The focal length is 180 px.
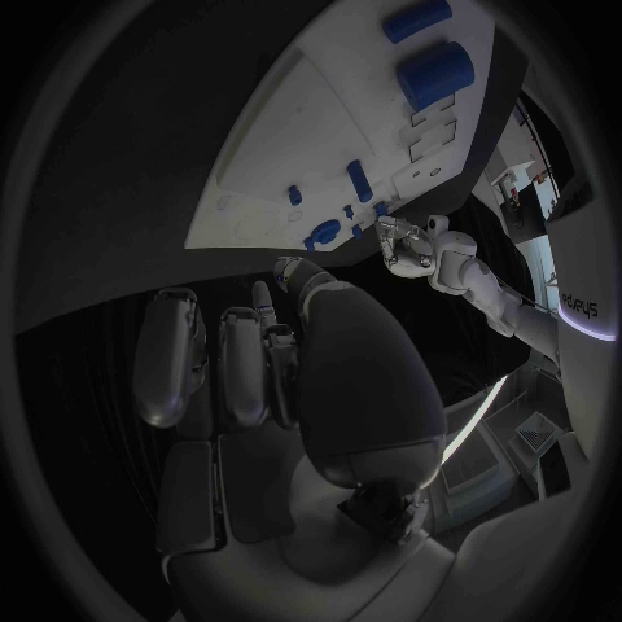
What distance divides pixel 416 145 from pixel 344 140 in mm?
95

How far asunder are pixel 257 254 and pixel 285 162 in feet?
0.690

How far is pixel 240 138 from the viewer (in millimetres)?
99

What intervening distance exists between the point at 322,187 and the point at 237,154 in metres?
0.109

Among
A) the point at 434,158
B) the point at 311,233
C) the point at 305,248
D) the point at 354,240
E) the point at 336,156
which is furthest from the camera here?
the point at 354,240

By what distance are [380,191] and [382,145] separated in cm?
9.5

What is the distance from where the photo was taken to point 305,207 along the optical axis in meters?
0.240

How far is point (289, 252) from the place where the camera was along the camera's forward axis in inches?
14.93

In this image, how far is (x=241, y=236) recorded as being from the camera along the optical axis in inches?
9.48

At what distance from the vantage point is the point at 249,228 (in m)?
0.231

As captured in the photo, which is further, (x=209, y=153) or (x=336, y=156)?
(x=336, y=156)

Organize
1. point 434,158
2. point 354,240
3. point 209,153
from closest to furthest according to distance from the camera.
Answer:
point 209,153 → point 434,158 → point 354,240

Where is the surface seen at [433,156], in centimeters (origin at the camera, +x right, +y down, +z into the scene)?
(19.1, -18.7, 18.2)

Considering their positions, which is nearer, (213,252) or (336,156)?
(336,156)

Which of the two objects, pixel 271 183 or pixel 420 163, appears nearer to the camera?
pixel 271 183

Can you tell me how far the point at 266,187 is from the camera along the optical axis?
6.01 inches

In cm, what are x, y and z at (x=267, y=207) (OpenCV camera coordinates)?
(-5.1, -10.5, 20.5)

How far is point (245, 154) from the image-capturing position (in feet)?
0.357

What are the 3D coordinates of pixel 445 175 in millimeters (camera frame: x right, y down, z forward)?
(277, -216, 243)

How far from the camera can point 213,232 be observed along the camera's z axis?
0.199 meters

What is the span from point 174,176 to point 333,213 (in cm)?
24.6

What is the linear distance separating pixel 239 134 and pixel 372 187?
0.218 meters

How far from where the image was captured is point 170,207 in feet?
0.440
